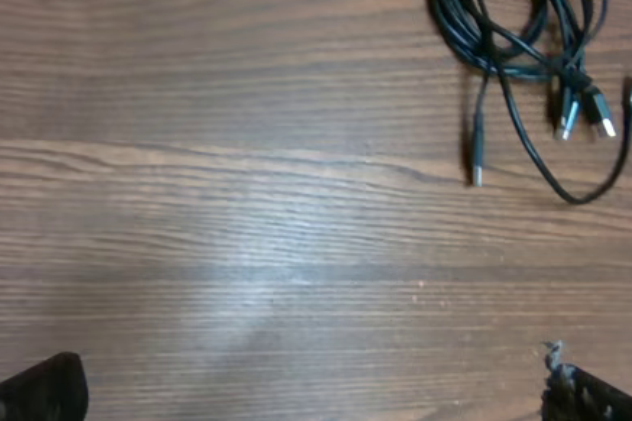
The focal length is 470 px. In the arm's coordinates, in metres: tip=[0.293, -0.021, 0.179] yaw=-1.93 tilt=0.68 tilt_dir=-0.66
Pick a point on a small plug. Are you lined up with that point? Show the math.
Small plug: at (595, 99)
Where the gripper would land, going straight down: (244, 333)
Offset right in the picture ~ 0.248 m
Offset up in the picture ~ 0.167 m
Picture right, in the arm's axes = (cos(yaw), sin(yaw)) = (cos(-1.93), sin(-1.93)) = (-0.352, -0.936)
Picture up, in the arm's axes = (-sin(yaw), cos(yaw)) = (0.936, -0.352)
Move = offset right * picture right + offset up * picture up = 0.248 * (-0.352, -0.936) + 0.167 * (0.936, -0.352) = (0.069, -0.291) m
New position = tip + move = (0.293, -0.021) + (0.069, -0.291) = (0.362, -0.312) m
Length of the move = sqrt(0.069**2 + (-0.291)**2) = 0.299 m
Lined up (within 0.02 m)? 0.299 >= 0.02, so no
